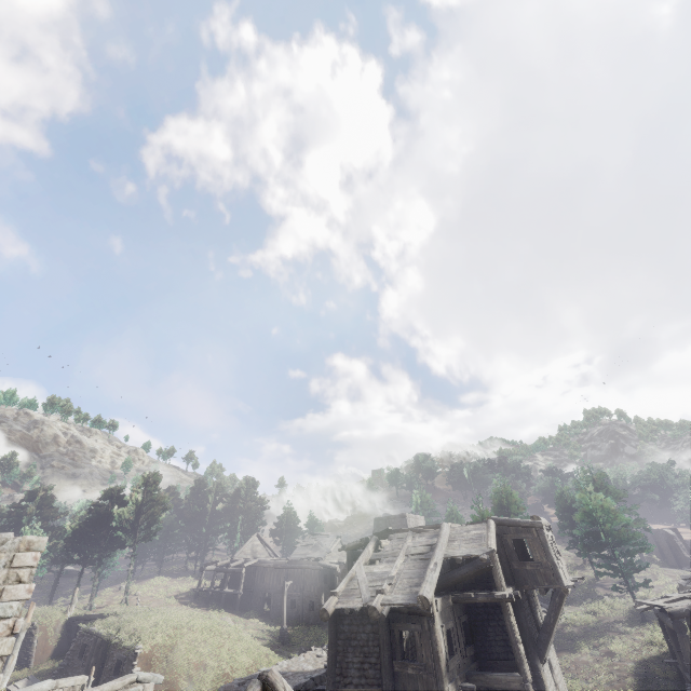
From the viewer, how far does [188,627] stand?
2411cm

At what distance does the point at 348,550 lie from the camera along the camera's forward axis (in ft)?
72.6

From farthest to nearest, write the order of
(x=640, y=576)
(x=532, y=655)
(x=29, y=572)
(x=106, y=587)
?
1. (x=106, y=587)
2. (x=640, y=576)
3. (x=532, y=655)
4. (x=29, y=572)

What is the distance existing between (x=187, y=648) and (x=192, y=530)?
139ft

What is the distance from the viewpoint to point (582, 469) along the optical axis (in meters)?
40.5

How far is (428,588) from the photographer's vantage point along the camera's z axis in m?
14.4

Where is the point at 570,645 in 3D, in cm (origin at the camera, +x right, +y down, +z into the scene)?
(1562, 2079, 2397)

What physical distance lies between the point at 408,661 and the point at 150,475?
4193cm

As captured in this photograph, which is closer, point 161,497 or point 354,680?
point 354,680

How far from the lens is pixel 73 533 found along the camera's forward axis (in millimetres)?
38875

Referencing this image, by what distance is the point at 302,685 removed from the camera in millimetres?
20047

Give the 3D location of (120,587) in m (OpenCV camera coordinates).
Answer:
(-30.83, 33.19, 47.31)

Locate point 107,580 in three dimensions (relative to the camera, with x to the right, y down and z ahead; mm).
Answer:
(-42550, 41971, 61750)

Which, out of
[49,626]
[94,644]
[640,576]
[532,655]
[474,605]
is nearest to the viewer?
[532,655]

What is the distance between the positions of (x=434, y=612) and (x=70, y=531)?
143ft

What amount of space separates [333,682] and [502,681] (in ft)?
22.8

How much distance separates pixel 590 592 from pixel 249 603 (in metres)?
37.1

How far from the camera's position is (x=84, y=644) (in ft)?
81.1

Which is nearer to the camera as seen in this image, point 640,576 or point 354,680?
point 354,680

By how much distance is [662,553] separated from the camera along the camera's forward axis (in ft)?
159

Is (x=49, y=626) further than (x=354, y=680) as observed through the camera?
Yes

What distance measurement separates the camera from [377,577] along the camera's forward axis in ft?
55.8

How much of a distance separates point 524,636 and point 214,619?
22049mm
